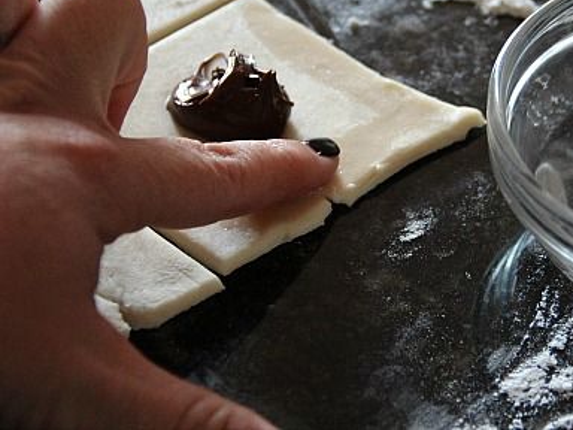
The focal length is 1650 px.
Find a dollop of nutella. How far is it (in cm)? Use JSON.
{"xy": [232, 100], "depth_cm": 50.2}
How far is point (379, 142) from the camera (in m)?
0.514
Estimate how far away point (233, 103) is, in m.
0.502
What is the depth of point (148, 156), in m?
0.441
